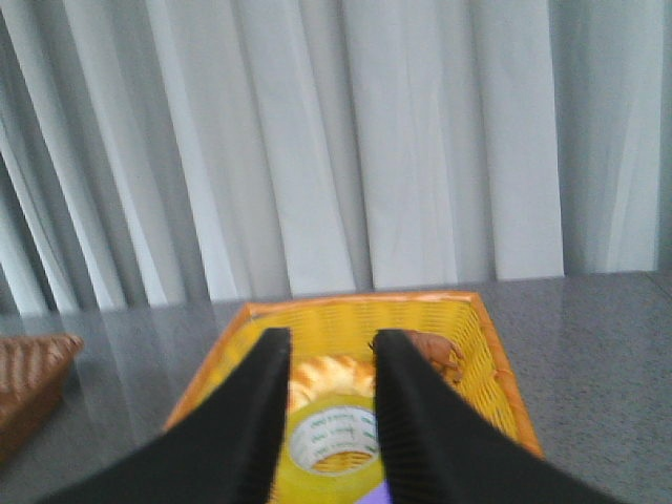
When point 185,365 and point 295,234 are compared by camera distance, the farther is point 295,234.
The distance between the lens and point 593,341 is 0.595 m.
The camera is separated from point 161,163 by 0.785 m.
Straight-line distance, point 286,261 to point 552,273: 0.400 m.
In this image, the depth of point 286,261 is roughly 0.811 m.
The camera is separated from point 543,161 by 0.705 m.
Relative to the camera, point 552,273 sits at a depth of 0.766 m.
From point 593,341 to point 161,163 it is 0.633 m.
